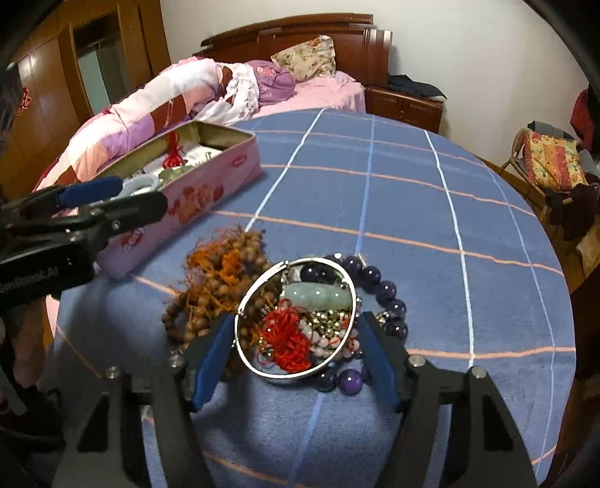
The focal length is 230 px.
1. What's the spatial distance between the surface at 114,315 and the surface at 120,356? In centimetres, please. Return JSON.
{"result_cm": 3.7}
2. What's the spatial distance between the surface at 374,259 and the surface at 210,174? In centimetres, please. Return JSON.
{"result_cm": 15.7}
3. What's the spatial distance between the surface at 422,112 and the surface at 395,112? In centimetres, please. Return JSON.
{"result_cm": 18.5}
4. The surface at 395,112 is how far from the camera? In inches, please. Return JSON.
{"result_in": 46.6}
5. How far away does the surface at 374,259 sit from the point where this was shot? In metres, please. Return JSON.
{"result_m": 0.160}
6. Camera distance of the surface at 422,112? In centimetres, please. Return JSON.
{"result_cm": 107.5}
